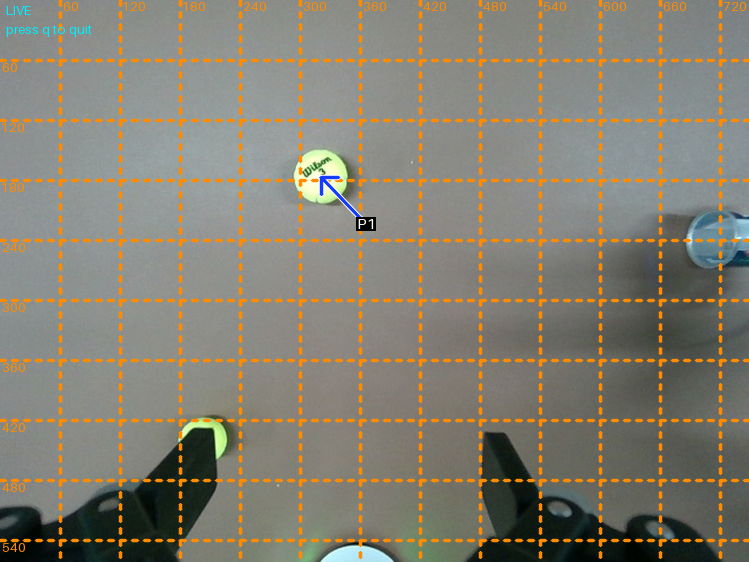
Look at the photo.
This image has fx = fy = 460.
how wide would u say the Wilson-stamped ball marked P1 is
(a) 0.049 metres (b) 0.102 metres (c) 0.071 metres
c
